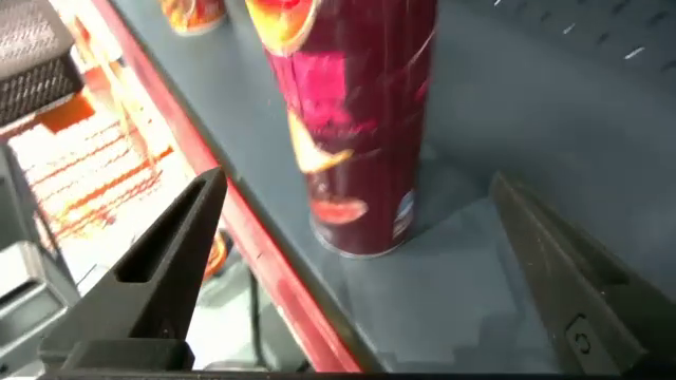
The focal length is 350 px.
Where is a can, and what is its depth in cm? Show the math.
Location: (195, 16)
Opposite edges: (167, 17), (224, 17)
Span in pixels = 224 - 167 = 57 px
Physical span: about 6.1 cm
Distance from the camera = focal length * physical span / span in pixels = 350 * 6.1 / 57 = 37.5 cm
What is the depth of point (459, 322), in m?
0.185
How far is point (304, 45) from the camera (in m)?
0.103
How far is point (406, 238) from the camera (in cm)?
21.4
